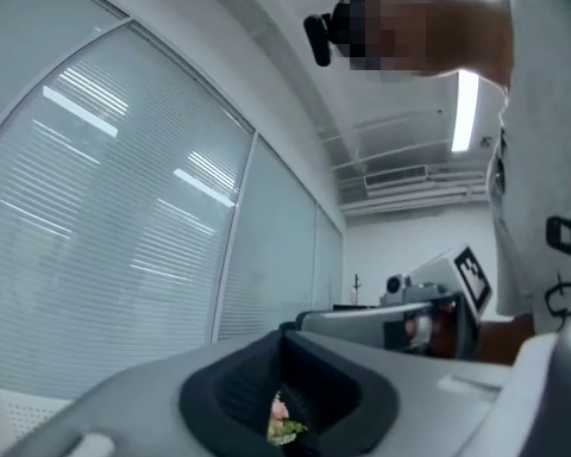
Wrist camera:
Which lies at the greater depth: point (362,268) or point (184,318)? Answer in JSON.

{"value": "point (362,268)"}

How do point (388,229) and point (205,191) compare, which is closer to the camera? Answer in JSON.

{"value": "point (205,191)"}

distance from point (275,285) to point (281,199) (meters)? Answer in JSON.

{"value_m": 0.73}

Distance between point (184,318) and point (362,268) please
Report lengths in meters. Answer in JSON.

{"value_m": 2.71}

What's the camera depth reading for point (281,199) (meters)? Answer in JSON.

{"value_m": 1.56}

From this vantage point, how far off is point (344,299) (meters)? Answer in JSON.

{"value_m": 2.70}

